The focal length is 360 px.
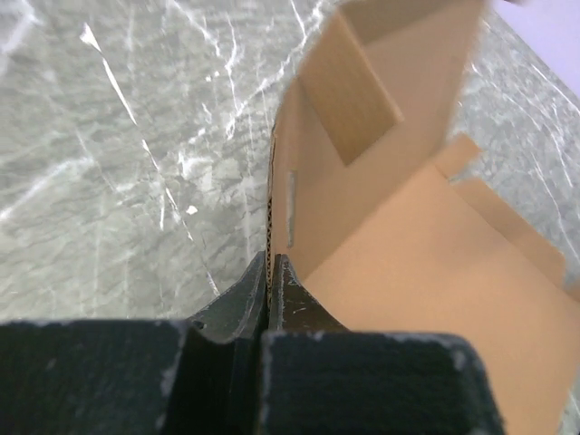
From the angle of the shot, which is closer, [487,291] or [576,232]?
[487,291]

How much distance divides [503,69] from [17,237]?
56.1 centimetres

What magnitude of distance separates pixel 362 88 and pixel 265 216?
14.8cm

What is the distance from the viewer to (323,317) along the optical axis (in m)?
0.082

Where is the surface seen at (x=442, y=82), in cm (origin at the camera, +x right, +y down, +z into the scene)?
(9.9, -8.8, 22.6)

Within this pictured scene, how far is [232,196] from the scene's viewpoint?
0.242 meters

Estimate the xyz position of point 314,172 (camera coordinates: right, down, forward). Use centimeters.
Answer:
(1.2, -2.2, 16.8)

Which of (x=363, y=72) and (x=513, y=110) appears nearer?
(x=363, y=72)

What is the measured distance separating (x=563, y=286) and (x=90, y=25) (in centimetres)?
43.5

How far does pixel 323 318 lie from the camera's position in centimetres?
8.2

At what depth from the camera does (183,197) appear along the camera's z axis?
0.229 metres

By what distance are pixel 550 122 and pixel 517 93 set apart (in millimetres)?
55

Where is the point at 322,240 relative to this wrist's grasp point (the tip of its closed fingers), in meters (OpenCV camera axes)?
(0.026, -0.005, 0.066)

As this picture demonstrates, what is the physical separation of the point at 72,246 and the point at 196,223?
2.71 inches

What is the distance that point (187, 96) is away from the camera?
0.269 metres

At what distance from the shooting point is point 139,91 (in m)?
0.256

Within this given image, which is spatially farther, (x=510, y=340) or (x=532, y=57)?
(x=532, y=57)

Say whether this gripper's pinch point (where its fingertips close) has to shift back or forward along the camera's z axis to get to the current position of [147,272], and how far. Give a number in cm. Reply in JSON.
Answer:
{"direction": "forward", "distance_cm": 5.1}

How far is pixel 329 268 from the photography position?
0.234m

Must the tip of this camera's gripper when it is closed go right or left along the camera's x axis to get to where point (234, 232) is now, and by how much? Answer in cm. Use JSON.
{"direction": "left", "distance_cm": 2.9}

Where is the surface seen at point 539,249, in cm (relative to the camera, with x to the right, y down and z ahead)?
(21.7, 2.6, 30.3)

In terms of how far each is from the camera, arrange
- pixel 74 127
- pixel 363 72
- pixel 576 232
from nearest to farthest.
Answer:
1. pixel 363 72
2. pixel 74 127
3. pixel 576 232

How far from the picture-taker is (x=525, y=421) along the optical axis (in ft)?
0.752

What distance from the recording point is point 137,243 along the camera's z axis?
20.6cm

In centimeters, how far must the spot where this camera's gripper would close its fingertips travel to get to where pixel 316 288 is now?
8.3

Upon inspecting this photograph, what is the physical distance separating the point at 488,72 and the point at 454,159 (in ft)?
0.712

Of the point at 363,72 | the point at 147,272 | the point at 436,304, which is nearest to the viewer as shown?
the point at 363,72
